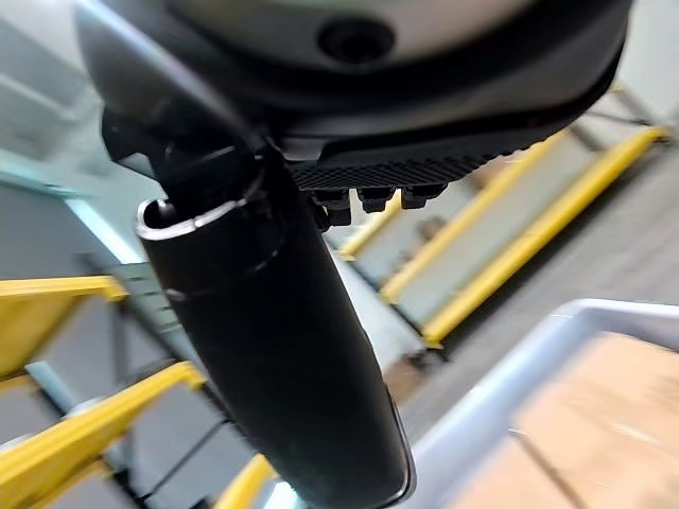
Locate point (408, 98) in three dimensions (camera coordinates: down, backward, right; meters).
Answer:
(-0.025, -0.049, 0.011)

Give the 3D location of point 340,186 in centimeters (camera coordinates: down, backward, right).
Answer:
(-2.0, -8.2, 0.0)

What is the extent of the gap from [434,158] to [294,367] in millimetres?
53

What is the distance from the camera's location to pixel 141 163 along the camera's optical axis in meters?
0.056

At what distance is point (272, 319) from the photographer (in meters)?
0.063

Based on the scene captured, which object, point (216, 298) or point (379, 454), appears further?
point (379, 454)

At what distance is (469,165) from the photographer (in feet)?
0.235

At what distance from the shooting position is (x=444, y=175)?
77 mm

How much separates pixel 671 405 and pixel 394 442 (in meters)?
0.402

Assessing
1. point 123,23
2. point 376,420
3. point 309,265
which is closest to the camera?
point 123,23

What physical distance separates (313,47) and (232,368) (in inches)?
2.39

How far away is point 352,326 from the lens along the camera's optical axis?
0.246 ft

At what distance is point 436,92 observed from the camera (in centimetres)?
4.8

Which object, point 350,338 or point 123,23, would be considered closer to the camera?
point 123,23

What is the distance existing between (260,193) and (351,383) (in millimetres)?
48

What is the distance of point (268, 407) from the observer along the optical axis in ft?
0.246

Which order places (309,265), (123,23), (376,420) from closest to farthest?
(123,23) < (309,265) < (376,420)

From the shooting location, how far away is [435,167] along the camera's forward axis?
0.233 ft

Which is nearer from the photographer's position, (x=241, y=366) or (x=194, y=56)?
(x=194, y=56)

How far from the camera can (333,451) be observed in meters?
0.084

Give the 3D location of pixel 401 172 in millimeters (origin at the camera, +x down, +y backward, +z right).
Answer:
(-21, -73, 14)

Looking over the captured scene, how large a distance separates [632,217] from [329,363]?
1861 millimetres
